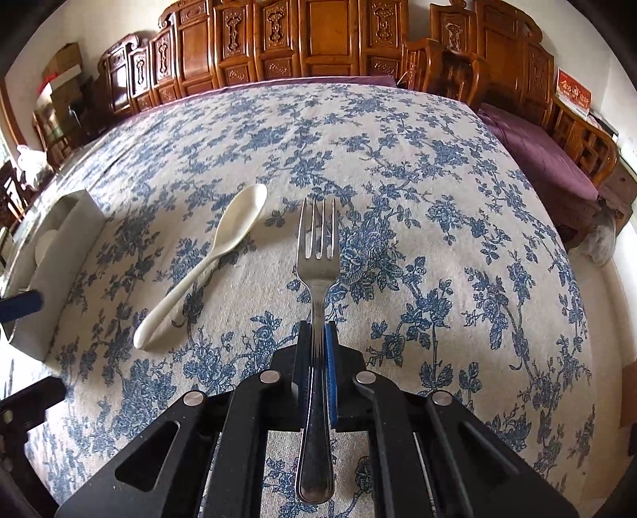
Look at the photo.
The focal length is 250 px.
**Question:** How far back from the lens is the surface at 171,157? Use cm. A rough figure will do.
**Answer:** 28 centimetres.

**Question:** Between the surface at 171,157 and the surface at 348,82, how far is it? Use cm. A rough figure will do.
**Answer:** 82 centimetres.

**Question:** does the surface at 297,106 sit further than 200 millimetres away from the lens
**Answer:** Yes.

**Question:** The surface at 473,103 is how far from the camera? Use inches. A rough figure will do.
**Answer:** 17 inches.

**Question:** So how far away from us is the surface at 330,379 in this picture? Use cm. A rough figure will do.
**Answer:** 8 centimetres.

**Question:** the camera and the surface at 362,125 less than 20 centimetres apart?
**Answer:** No.

